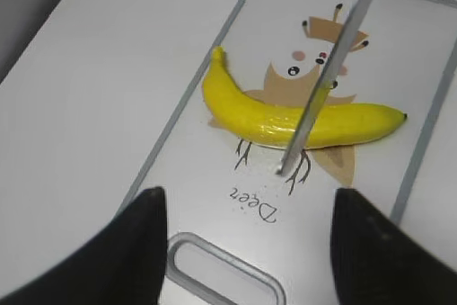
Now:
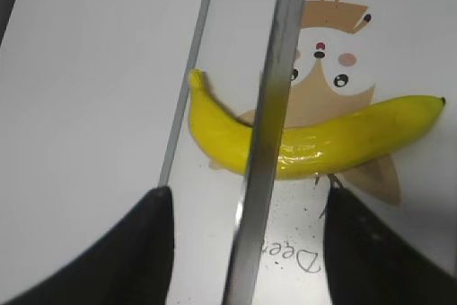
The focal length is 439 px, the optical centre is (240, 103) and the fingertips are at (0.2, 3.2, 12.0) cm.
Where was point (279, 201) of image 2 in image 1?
[256, 162]
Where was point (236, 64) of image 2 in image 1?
[253, 51]
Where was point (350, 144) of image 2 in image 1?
[324, 127]
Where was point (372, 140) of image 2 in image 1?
[341, 129]
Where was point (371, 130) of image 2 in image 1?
[343, 121]
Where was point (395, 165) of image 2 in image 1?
[355, 156]
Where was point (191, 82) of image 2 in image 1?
[213, 55]
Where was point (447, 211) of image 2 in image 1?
[386, 202]
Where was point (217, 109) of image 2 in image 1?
[229, 81]
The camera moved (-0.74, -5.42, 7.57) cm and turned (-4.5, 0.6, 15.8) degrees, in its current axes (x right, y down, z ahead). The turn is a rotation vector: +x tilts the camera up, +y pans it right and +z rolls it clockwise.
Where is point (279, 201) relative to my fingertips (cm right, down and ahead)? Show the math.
Same point in image 1: (256, 162)
Lens distortion: small
Corrected for the turn = (256, 162) rotated by (4.5, -0.6, -15.8) degrees = (262, 122)
Disparity in y = 122 - 201 = -79 px
Pixels from centre = 122 - 103 = 19 px
Depth = (focal length * move down - pixels from centre * move ahead) / disparity = (439 * (-5.42) - 19 * 7.57) / (-79) = (-2379.38 - 143.83) / (-79) = -2523.21 / (-79) = 31.9 cm
Right of the camera = (x - centre x) * depth / focal length = (279 - 240) * 31.9 / 439 = 2.8 cm
Down from the camera = (y - centre y) * depth / focal length = (201 - 103) * 31.9 / 439 = 7.1 cm
From the fingertips = (right, down, depth) - fingertips = (2.8, 7.1, 31.9) - (0.2, 3.2, 12.0) = (2.6, 3.9, 19.9) cm
If I closed now, would that point be between the fingertips? no
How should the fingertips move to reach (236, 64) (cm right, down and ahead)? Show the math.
Same point in image 1: (253, 51)
Lens distortion: small
Corrected for the turn = (253, 51) rotated by (4.5, -0.6, -15.8) degrees = (229, 15)
Disparity in y = 15 - 64 = -49 px
Pixels from centre = 15 - 103 = -88 px
Depth = (focal length * move down - pixels from centre * move ahead) / disparity = (439 * (-5.42) - (-88) * 7.57) / (-49) = (-2379.38 - (-666.16)) / (-49) = -1713.22 / (-49) = 35.0 cm
Right of the camera = (x - centre x) * depth / focal length = (236 - 240) * 35.0 / 439 = -0.3 cm
Down from the camera = (y - centre y) * depth / focal length = (64 - 103) * 35.0 / 439 = -3.1 cm
From the fingertips = (right, down, depth) - fingertips = (-0.3, -3.1, 35.0) - (0.2, 3.2, 12.0) = (-0.5, -6.3, 23.0) cm
If I closed now, would that point be between the fingertips? no
